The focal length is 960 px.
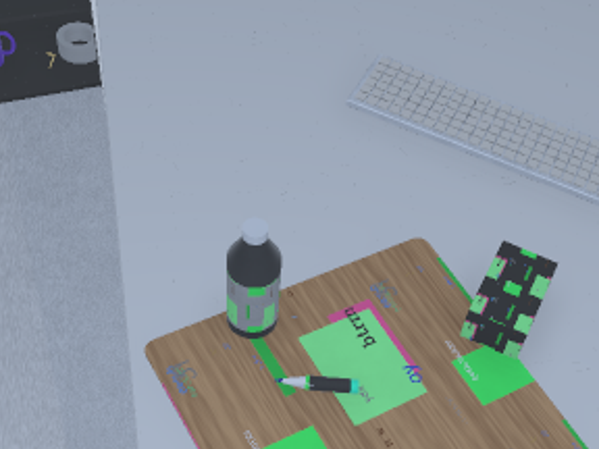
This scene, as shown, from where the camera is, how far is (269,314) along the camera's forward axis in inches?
47.00

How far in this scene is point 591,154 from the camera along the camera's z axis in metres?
1.47

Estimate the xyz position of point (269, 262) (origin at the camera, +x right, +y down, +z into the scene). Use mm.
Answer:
(-35, 45, 1128)

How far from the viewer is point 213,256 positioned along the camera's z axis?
4.288ft

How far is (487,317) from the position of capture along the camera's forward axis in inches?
47.00

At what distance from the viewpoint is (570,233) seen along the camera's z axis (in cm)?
137.9

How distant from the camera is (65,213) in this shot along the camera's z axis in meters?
2.36

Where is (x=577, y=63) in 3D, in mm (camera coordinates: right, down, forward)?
(472, -275, 1637)

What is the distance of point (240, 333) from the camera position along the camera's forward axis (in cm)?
121.7

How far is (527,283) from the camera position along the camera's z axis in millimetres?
1234

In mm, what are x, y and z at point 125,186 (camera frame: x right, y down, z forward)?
(-238, -51, 1380)

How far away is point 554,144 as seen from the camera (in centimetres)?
147.6
